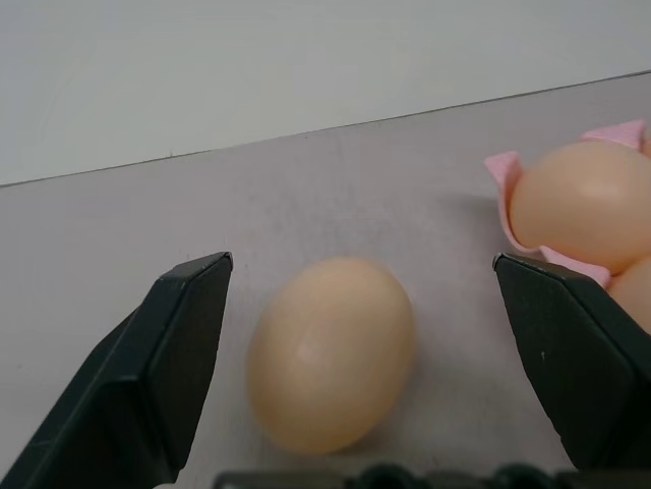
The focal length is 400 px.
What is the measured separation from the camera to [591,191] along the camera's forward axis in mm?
98

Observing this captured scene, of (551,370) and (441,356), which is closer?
(551,370)

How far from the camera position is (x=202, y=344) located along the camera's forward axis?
8.1cm

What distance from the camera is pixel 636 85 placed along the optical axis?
0.197m

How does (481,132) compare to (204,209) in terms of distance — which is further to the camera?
(481,132)

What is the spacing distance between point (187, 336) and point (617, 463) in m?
0.074

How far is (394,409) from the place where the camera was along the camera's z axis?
0.105 meters

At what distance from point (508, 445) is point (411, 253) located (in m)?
0.064

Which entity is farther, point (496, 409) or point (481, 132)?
point (481, 132)

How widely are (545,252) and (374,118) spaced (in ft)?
0.339

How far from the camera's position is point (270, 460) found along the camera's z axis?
96mm

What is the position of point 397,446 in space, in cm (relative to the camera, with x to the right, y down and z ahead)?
(1.8, 5.1, 10.0)

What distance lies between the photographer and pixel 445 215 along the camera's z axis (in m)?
0.149

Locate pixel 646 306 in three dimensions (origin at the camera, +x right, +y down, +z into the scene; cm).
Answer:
(7.0, 1.3, 8.6)

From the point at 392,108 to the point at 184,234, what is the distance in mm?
110

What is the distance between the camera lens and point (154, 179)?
0.160 m

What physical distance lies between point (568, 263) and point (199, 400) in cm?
9.3

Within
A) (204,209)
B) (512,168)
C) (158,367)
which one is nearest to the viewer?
(158,367)

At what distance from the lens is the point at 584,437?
0.222 feet

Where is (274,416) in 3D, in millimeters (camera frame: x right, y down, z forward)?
(-11, 36, 85)

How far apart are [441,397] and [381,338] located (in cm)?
3.5

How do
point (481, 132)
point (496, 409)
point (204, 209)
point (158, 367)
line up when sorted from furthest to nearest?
point (481, 132)
point (204, 209)
point (496, 409)
point (158, 367)

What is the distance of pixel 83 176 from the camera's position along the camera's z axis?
0.161 m
